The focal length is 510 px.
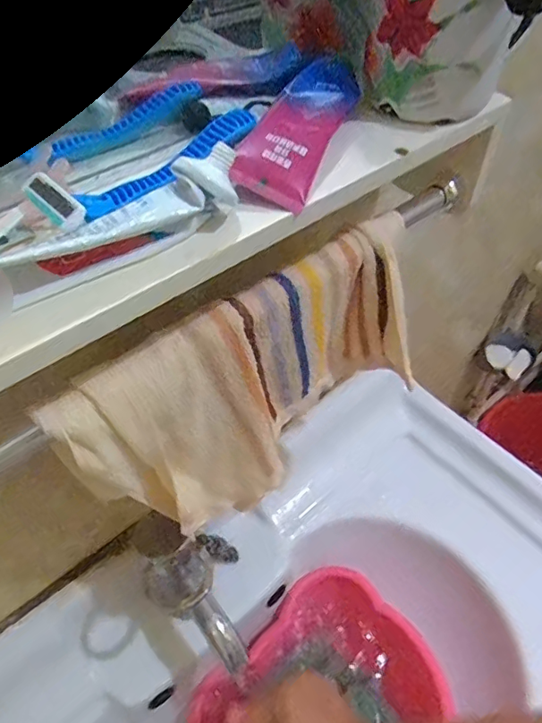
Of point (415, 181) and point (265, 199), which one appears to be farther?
point (415, 181)

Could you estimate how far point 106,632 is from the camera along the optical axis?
1.768 feet

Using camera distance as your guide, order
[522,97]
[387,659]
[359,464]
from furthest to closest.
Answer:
[522,97], [359,464], [387,659]

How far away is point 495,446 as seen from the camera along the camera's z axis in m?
0.658

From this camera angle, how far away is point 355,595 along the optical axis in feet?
1.989

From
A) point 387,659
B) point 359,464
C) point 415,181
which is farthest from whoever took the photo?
point 359,464

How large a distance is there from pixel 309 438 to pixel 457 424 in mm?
197

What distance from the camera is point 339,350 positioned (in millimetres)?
461

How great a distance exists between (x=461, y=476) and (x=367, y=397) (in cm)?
15.7

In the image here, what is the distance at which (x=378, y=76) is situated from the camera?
33.7 cm

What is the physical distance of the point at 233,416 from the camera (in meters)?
0.364

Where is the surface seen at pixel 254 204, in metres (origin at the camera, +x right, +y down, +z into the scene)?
(-0.009, -0.087, 0.285)

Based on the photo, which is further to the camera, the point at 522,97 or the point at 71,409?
the point at 522,97

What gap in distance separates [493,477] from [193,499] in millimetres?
419

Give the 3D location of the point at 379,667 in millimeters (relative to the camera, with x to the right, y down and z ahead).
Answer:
(121, 341, 572)

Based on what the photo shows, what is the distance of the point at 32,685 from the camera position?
494mm

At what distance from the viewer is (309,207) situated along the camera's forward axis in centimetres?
28.7

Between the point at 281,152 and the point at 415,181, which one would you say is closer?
the point at 281,152

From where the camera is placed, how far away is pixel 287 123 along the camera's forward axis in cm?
30.5

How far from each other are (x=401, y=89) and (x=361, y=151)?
56 millimetres

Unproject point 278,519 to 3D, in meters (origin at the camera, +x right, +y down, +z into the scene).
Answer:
(0.010, 0.198, 0.645)

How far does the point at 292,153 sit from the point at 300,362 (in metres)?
0.168

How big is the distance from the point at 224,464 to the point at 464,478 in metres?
0.395
